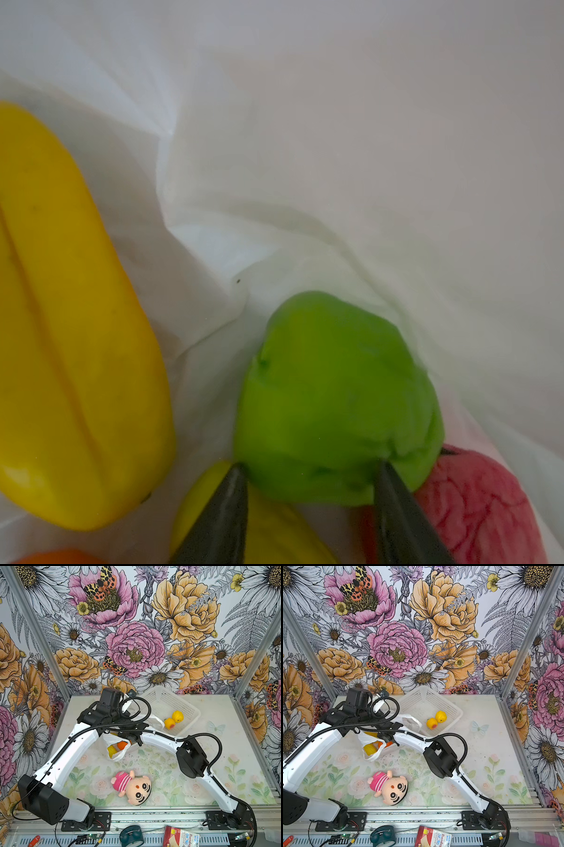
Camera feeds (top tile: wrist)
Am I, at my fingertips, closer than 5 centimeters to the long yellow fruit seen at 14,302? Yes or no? no
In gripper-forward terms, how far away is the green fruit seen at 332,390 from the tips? That'd be 1.1 centimeters.
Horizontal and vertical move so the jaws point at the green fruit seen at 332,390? 0.8 centimeters right and 2.2 centimeters up should do it.
